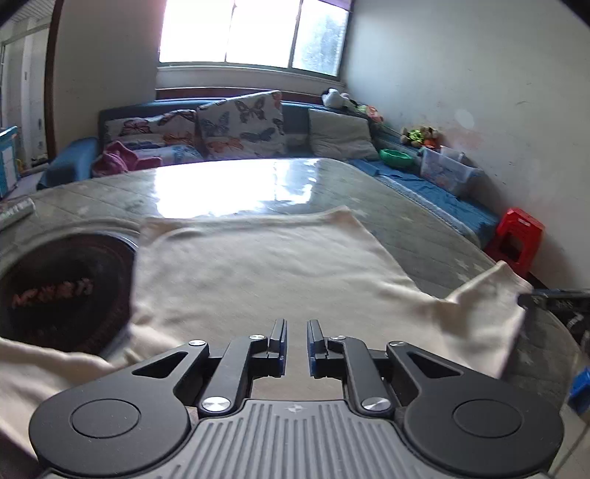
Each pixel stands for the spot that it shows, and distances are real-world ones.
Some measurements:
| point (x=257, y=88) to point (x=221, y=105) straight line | 0.92 meters. |
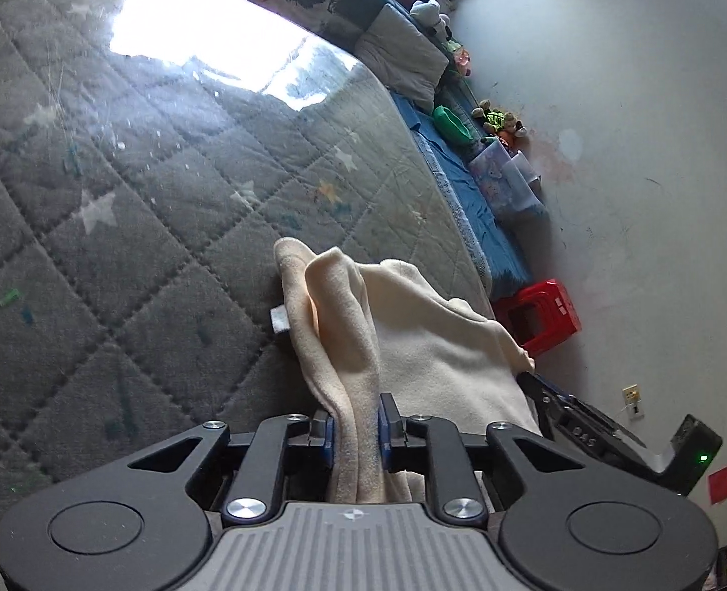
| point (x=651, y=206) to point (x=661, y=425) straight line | 1.16 meters. |
